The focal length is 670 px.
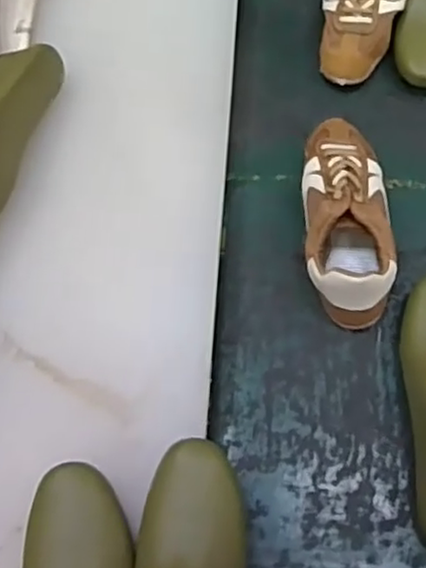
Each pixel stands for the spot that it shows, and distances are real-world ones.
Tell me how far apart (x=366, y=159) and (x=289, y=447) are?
0.308 m

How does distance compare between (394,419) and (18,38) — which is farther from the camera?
(18,38)

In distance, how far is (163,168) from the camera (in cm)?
71.4

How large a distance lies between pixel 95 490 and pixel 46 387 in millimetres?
115

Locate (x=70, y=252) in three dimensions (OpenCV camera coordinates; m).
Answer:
(-0.140, -0.032, 0.678)

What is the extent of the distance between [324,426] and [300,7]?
0.538 m

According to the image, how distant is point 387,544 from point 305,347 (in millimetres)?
195

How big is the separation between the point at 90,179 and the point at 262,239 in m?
0.194

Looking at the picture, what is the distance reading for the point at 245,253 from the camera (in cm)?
73.1

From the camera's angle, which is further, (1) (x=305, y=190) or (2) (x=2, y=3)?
(2) (x=2, y=3)

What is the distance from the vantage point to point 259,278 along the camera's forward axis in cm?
72.0

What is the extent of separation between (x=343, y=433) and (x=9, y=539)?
307 millimetres

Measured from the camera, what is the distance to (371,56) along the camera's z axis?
779 mm

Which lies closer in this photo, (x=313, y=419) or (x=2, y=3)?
(x=313, y=419)

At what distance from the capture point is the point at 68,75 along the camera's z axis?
29.96 inches

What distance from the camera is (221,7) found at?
31.77 inches

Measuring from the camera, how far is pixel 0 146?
673 millimetres

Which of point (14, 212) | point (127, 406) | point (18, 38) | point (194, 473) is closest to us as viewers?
point (194, 473)

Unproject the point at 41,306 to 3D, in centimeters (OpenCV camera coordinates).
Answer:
(-16.3, 2.0, 65.9)

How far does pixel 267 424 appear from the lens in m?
0.658

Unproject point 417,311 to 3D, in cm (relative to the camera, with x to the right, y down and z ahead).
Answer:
(20.7, 2.7, 66.7)

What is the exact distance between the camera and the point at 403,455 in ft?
2.114

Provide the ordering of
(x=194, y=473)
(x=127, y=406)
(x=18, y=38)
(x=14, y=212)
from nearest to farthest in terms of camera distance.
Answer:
(x=194, y=473)
(x=127, y=406)
(x=14, y=212)
(x=18, y=38)
